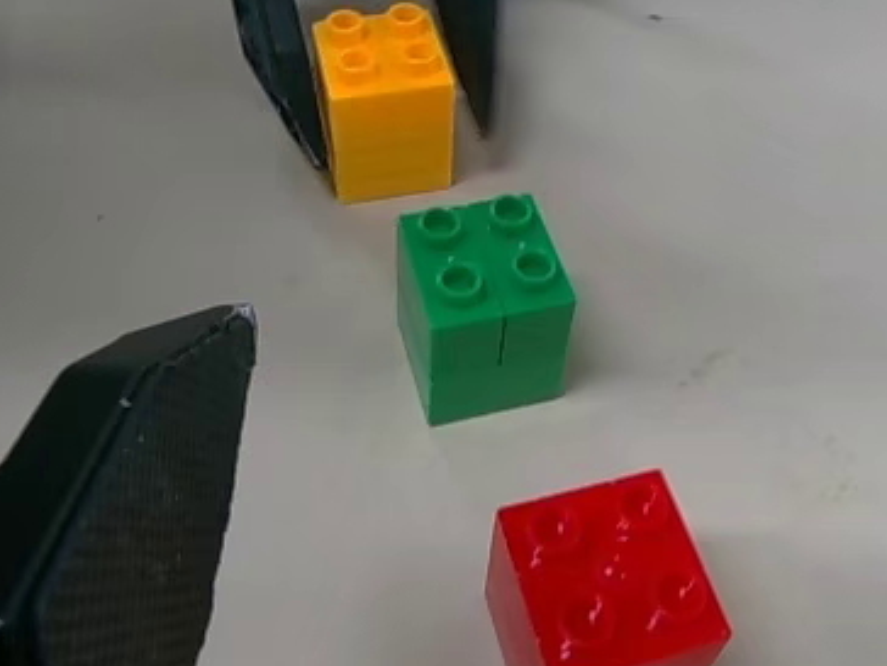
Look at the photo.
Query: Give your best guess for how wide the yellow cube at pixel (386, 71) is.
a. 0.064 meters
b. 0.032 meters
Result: b
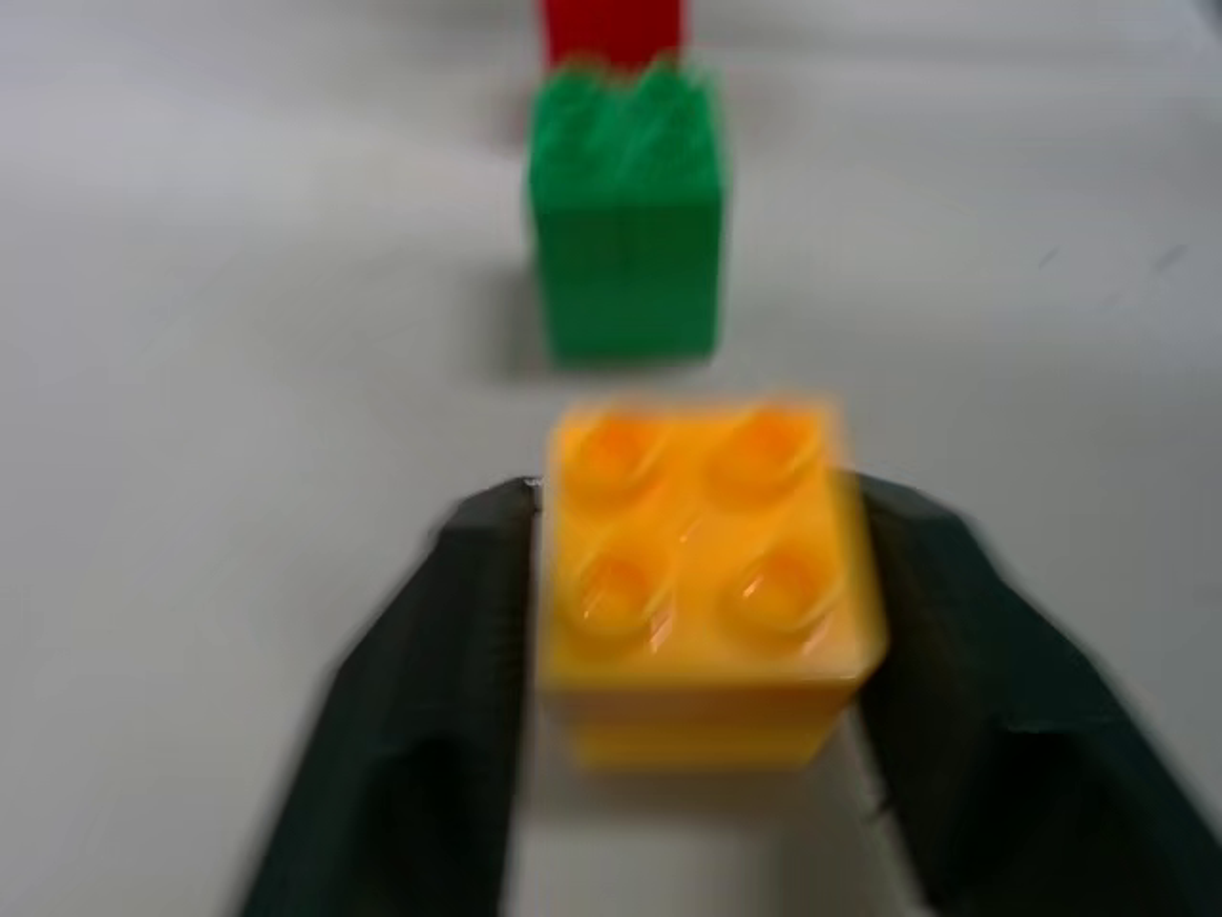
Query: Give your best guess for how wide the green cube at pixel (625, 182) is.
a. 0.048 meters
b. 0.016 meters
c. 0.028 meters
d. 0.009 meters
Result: c
